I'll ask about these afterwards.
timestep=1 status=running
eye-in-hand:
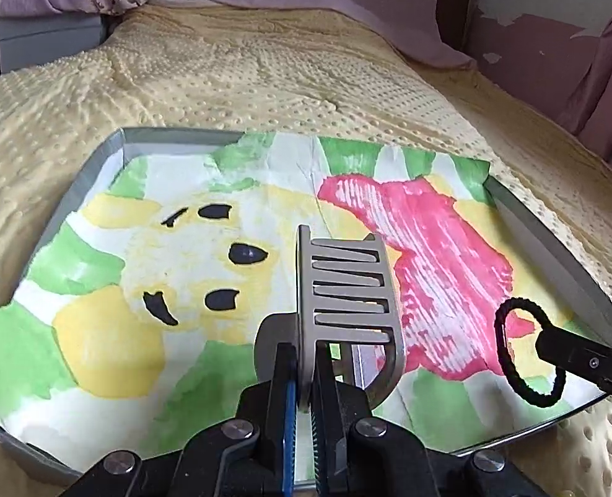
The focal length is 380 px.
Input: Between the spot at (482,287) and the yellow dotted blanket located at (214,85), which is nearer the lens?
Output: The spot at (482,287) is in front.
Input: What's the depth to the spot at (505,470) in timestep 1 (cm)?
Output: Approximately 6.0 cm.
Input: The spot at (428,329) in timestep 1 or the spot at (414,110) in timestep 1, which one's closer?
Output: The spot at (428,329) in timestep 1 sits closer.
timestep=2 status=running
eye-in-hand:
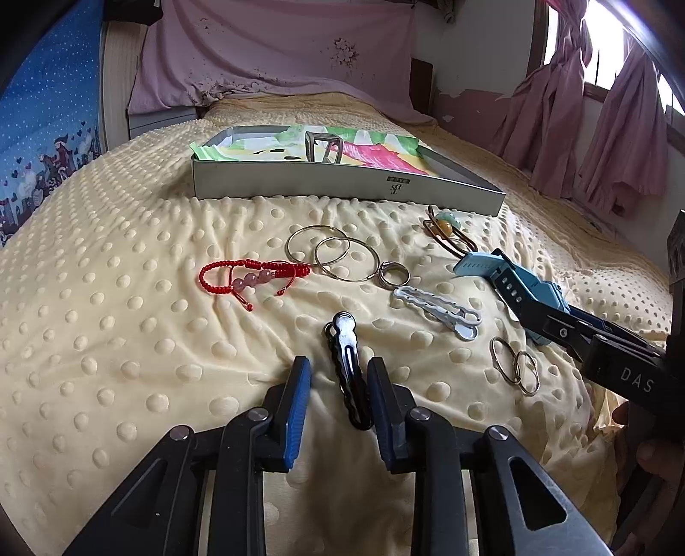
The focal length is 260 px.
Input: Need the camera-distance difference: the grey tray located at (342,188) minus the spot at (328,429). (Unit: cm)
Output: The grey tray located at (342,188) sits 12.5 cm further back.
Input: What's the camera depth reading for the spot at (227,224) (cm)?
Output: 17.8 cm from the camera.
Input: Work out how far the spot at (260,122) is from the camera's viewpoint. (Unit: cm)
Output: It's roughly 52.2 cm from the lens.
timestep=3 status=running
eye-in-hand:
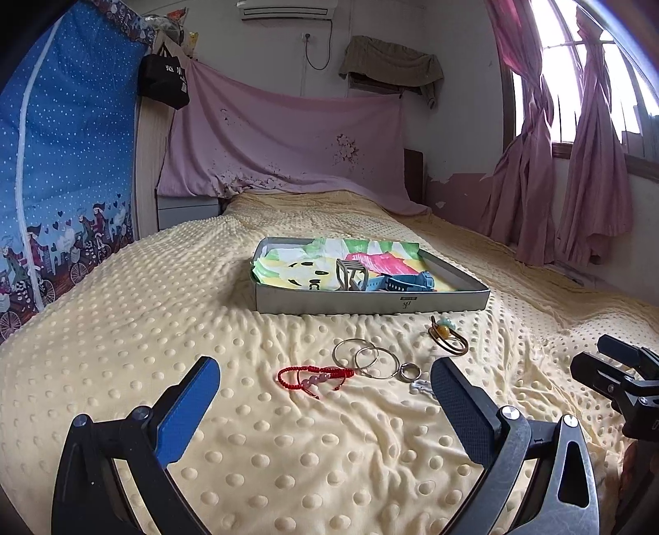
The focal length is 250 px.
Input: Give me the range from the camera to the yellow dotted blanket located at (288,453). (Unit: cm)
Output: I'd estimate 13.7 cm.
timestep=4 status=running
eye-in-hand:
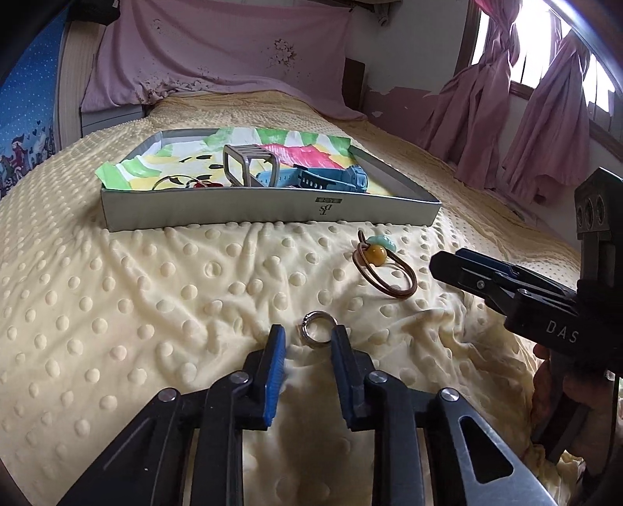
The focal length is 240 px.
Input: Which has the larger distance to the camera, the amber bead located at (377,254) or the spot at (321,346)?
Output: The more distant is the amber bead located at (377,254).
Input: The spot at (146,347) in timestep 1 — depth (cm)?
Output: Its depth is about 15.7 cm.
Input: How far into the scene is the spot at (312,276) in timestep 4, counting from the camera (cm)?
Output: About 15.8 cm.
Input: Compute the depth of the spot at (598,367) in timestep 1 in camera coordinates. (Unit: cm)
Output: 12.6 cm.
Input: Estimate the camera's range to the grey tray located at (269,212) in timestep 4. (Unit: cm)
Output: Around 18.1 cm.
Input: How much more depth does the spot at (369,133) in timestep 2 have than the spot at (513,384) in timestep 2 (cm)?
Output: Around 29.3 cm deeper.
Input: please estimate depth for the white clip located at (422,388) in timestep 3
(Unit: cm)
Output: 19.6 cm.
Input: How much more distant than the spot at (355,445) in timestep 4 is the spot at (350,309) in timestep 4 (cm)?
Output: The spot at (350,309) in timestep 4 is farther by 5.7 cm.
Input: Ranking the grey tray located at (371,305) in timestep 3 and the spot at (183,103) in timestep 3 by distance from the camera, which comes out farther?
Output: The spot at (183,103) in timestep 3, by depth.
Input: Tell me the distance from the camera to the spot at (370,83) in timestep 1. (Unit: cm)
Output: It's about 65.6 cm away.
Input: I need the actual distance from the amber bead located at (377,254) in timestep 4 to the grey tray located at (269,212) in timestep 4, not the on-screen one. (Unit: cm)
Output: I get 8.9 cm.
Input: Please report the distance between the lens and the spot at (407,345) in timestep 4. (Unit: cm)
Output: I'd say 12.0 cm.
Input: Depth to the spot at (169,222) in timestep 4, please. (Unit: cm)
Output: Somewhere near 15.5 cm.
